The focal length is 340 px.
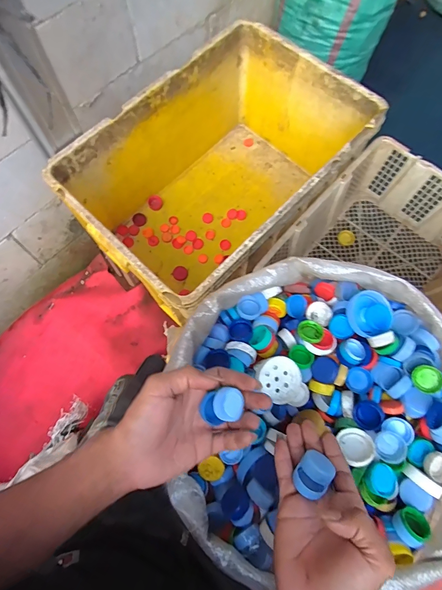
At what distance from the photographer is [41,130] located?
648 millimetres

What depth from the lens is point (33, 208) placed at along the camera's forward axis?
1031 mm

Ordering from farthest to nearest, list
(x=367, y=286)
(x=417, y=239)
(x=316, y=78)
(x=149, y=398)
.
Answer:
(x=417, y=239), (x=316, y=78), (x=367, y=286), (x=149, y=398)

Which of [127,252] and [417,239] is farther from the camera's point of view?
[417,239]

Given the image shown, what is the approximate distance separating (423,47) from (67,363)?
2.687 metres

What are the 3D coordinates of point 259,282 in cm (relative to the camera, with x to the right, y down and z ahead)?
(4.8, -1.6, 42.9)

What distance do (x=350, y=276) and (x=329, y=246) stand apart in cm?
47.6

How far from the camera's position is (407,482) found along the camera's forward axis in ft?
1.249

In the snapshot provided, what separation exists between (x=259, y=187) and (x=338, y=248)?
30.3 cm

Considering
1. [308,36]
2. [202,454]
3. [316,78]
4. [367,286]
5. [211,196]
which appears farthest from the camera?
[308,36]

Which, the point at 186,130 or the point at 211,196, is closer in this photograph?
the point at 186,130

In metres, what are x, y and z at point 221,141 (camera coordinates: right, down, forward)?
(0.002, -0.473, 1.058)

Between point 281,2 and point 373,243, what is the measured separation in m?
0.865

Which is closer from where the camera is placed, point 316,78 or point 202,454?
point 202,454

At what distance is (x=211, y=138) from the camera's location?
1.024m

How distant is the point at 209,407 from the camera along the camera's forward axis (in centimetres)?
32.9

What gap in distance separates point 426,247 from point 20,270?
124.8 centimetres

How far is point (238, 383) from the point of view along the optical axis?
345mm

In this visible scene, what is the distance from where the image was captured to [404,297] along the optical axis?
431mm

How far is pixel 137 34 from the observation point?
0.909 meters

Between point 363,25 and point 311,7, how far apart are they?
0.572 feet

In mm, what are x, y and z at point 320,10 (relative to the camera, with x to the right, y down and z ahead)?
(304, -867, 1044)

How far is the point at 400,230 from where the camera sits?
2.961 feet
